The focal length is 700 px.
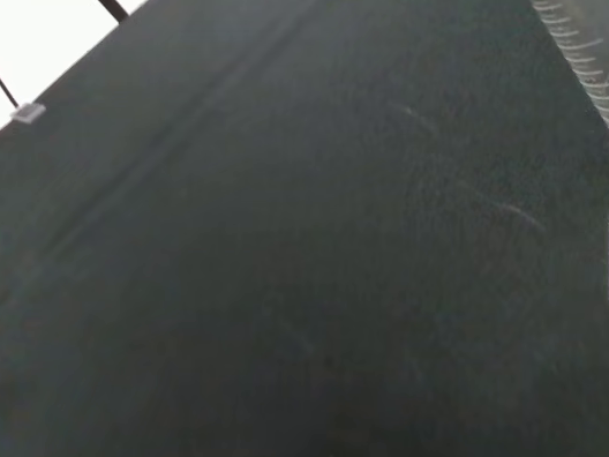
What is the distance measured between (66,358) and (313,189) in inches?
5.13

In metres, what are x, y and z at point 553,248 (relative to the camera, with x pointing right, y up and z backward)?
(0.079, -0.006, -0.223)

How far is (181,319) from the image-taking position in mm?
294

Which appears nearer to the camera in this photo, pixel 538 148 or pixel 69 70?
pixel 538 148

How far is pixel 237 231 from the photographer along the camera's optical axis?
1.044 feet

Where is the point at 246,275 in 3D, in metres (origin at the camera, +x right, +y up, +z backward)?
(-0.024, -0.019, -0.293)

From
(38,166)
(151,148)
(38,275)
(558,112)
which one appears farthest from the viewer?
(38,166)

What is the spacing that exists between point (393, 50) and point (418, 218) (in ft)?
0.439

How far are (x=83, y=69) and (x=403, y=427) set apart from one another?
19.19 inches

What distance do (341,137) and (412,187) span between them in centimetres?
6.3

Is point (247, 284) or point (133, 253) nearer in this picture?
point (247, 284)

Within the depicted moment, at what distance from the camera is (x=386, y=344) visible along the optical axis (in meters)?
0.230

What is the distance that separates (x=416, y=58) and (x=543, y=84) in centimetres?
8.0

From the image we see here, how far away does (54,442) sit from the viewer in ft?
0.918

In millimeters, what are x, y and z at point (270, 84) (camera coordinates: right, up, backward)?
(-20, 83, -407)

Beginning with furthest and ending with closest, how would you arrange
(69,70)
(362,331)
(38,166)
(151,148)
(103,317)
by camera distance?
(69,70) → (38,166) → (151,148) → (103,317) → (362,331)

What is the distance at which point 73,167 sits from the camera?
0.460 m

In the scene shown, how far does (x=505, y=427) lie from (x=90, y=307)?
0.694ft

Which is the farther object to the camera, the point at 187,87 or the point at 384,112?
the point at 187,87

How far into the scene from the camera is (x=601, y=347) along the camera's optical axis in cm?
19.2

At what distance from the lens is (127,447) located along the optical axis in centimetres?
25.8

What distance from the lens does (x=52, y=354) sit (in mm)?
323

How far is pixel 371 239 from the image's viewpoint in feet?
0.882
